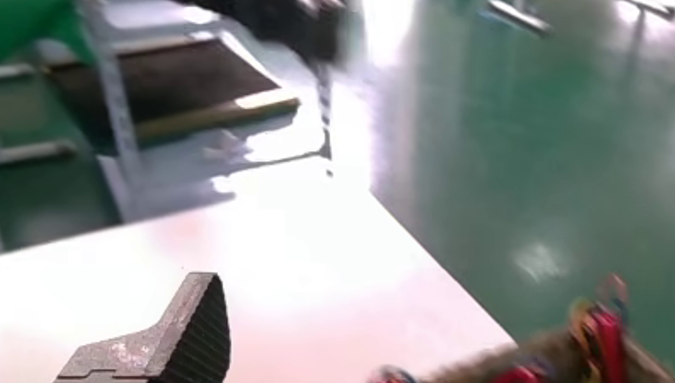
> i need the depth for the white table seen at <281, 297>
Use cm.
approximately 87.5 cm
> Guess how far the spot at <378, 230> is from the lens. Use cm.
approximately 96.9 cm
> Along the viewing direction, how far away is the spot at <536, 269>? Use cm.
approximately 171.6 cm
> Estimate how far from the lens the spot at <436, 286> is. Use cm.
approximately 85.9 cm
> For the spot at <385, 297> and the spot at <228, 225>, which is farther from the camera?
the spot at <228, 225>
